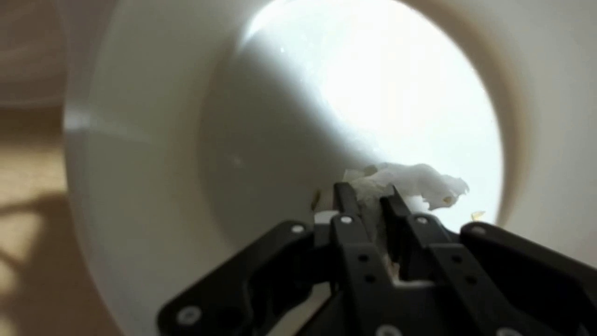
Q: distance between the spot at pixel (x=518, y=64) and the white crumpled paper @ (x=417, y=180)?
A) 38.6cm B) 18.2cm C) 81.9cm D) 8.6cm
D
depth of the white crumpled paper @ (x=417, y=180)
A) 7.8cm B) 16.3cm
B
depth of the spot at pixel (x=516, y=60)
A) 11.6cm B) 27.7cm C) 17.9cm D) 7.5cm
C
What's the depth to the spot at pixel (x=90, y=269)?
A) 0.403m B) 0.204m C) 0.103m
C
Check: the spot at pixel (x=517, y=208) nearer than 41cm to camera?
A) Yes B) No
A
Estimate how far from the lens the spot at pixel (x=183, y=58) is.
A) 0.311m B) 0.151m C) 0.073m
B
